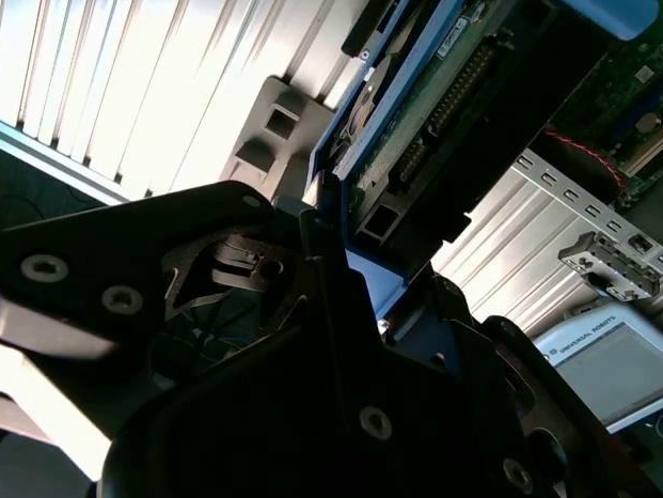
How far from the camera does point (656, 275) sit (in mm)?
378

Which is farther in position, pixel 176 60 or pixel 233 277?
pixel 176 60

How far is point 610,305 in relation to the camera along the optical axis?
1.685ft

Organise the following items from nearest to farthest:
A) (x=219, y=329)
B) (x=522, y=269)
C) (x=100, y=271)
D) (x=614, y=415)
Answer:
(x=100, y=271) → (x=522, y=269) → (x=614, y=415) → (x=219, y=329)

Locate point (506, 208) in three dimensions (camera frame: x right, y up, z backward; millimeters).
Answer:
(202, 46, -487)

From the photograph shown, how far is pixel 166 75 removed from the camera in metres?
0.438

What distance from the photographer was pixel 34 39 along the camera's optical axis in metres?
0.429

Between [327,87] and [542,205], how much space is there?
277 millimetres

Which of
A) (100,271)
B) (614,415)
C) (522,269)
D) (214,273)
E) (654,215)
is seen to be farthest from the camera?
(614,415)

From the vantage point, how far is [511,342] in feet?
0.400

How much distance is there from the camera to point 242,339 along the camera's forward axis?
1.637m

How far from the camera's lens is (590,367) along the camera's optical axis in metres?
0.568

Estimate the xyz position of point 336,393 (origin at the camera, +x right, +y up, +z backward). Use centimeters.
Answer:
(0.1, -2.4, -7.1)

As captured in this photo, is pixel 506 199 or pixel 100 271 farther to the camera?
pixel 506 199

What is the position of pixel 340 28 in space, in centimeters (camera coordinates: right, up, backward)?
(0.8, 21.0, -39.9)

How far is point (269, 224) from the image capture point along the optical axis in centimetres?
11.3

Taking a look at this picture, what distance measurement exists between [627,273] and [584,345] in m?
0.216

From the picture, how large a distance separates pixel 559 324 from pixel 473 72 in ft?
1.710

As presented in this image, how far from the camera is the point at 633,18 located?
93 millimetres

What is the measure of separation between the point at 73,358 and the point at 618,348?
2.111ft

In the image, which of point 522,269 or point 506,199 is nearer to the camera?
point 506,199

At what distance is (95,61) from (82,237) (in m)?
0.453
